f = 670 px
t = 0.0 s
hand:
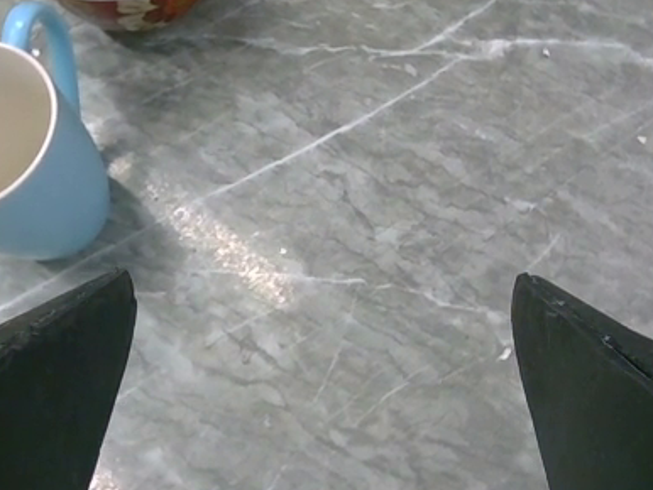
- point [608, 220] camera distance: 14.4 inches
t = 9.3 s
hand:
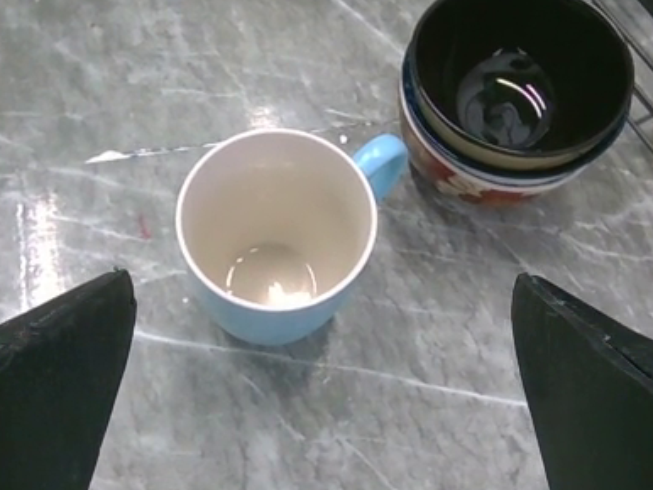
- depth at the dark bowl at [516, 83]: 14.7 inches
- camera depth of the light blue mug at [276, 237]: 14.2 inches
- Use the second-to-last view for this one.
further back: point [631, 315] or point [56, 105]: point [631, 315]
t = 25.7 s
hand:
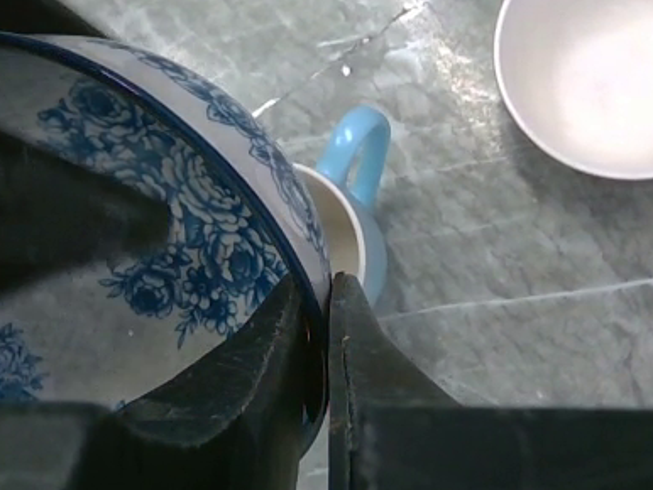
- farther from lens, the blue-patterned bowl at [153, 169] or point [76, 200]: the blue-patterned bowl at [153, 169]
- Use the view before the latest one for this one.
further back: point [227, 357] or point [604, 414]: point [227, 357]
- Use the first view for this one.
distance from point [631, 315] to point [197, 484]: 9.4 inches
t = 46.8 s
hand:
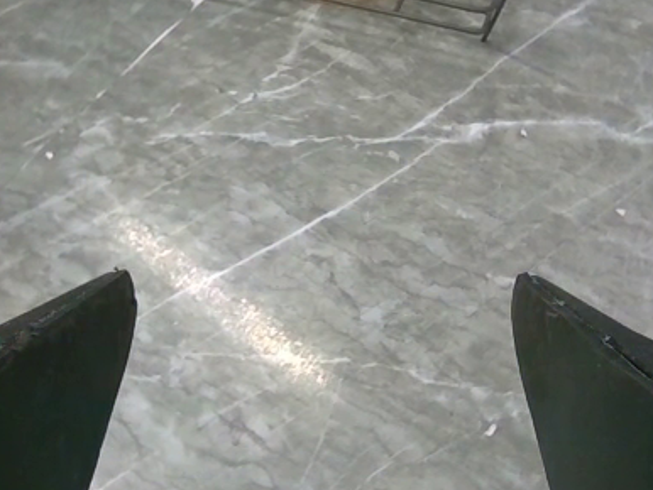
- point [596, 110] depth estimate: 16.6 inches
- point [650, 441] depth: 3.3 inches
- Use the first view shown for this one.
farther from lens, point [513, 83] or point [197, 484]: point [513, 83]
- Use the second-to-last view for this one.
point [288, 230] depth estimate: 4.7 inches
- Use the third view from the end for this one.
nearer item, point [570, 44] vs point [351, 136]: point [570, 44]
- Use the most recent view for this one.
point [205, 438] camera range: 14.2 inches
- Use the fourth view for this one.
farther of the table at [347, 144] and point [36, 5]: point [36, 5]
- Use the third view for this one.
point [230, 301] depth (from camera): 7.3 inches
